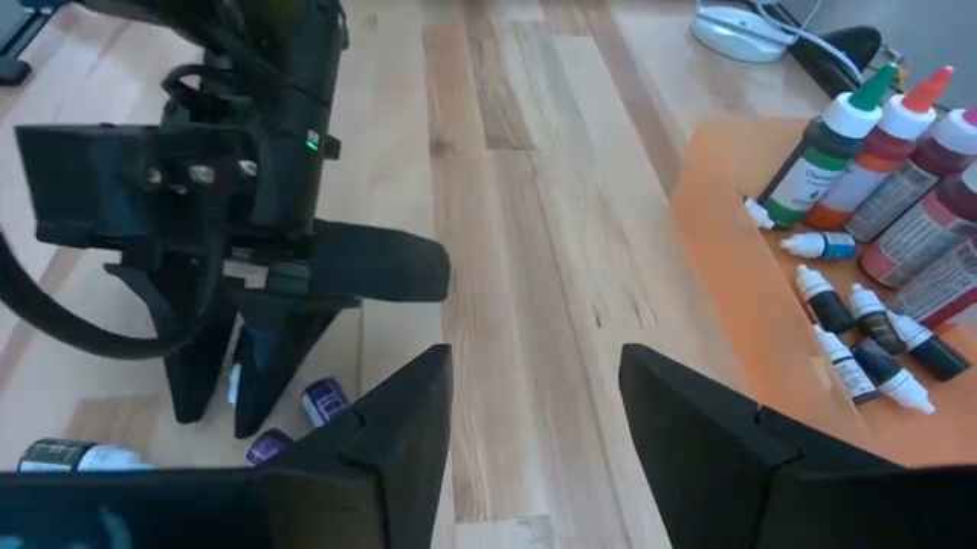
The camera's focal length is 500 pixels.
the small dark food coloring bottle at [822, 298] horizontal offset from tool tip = right 19.5 cm
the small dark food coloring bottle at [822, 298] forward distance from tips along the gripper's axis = 18.8 cm
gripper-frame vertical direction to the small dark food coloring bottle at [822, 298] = down
